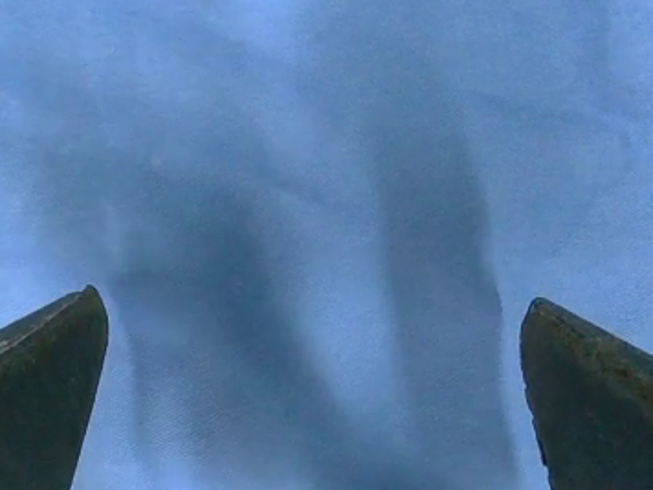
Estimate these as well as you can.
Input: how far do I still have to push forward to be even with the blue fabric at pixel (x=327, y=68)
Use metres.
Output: 0.042 m
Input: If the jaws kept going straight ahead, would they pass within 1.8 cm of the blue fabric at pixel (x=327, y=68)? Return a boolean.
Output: False
